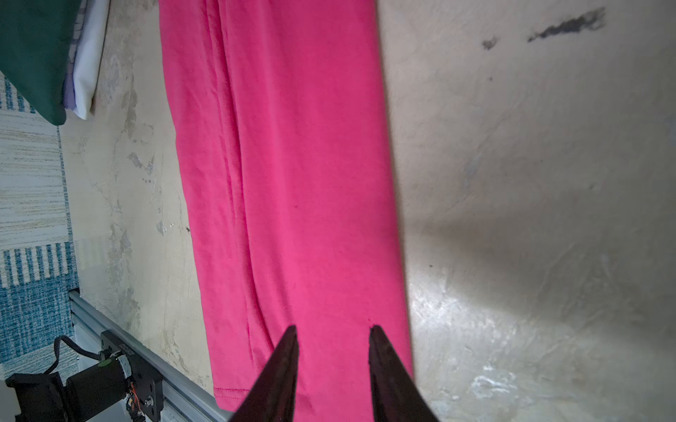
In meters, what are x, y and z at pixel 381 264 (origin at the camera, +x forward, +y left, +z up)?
(0.149, -0.029, -0.033)

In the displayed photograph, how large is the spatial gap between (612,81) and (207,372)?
38.2cm

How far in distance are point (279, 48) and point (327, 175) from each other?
9.1 cm

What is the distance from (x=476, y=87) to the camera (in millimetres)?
116

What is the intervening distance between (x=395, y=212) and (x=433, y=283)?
4.3 centimetres

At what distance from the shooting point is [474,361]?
12.9 cm

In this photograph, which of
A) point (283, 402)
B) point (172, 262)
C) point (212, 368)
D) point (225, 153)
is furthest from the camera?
point (172, 262)

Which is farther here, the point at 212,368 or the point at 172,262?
the point at 172,262

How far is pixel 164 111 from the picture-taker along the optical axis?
26.2 cm

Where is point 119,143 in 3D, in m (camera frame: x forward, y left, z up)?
(0.325, 0.296, 0.085)

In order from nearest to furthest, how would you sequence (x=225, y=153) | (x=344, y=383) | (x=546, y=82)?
1. (x=546, y=82)
2. (x=344, y=383)
3. (x=225, y=153)

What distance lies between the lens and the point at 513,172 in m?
0.112

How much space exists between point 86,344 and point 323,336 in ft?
2.093

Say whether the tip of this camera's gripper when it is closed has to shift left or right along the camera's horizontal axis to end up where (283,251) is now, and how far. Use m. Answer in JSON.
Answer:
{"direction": "left", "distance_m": 0.039}

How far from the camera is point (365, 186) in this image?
0.147m

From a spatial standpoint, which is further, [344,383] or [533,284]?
[344,383]

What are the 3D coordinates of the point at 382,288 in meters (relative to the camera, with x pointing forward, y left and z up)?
(0.150, -0.030, -0.047)

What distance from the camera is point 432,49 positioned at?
124mm

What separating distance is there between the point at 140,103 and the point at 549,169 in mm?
390

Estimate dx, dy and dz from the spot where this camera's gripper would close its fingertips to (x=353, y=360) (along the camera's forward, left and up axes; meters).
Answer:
(0.072, -0.015, -0.049)

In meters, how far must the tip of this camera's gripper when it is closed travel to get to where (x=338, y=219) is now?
0.079

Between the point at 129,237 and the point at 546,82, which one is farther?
the point at 129,237

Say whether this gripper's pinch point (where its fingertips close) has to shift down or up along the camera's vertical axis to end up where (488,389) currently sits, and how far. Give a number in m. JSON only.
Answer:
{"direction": "down", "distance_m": 0.041}

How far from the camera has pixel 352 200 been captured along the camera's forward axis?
15.3cm

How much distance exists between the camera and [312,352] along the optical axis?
18.4cm

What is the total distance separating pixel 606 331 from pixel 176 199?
0.345 meters

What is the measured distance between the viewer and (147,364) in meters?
0.345
